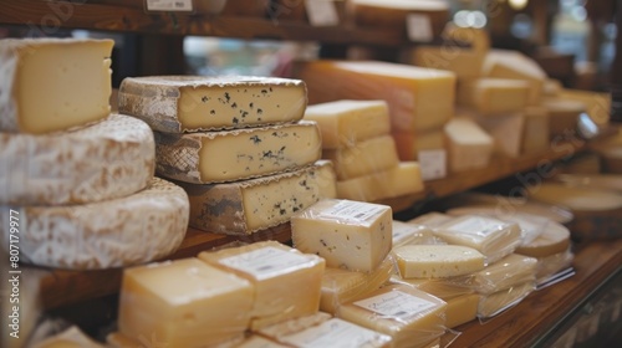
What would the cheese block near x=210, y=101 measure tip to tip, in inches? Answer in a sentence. Measured end to end, the cheese block near x=210, y=101 is approximately 7.4 inches.
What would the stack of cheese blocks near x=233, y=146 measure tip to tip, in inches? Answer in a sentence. Measured end to end, the stack of cheese blocks near x=233, y=146 is approximately 9.7 inches.
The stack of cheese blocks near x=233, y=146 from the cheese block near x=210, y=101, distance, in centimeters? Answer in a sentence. From the stack of cheese blocks near x=233, y=146 to the cheese block near x=210, y=101 it is 5.1 centimeters.
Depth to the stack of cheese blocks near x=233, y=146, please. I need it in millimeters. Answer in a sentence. The stack of cheese blocks near x=233, y=146 appears at a camera distance of 1008 millimeters.
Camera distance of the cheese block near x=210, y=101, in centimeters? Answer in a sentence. From the viewpoint of this photo, the cheese block near x=210, y=101 is 99.7 centimeters away.
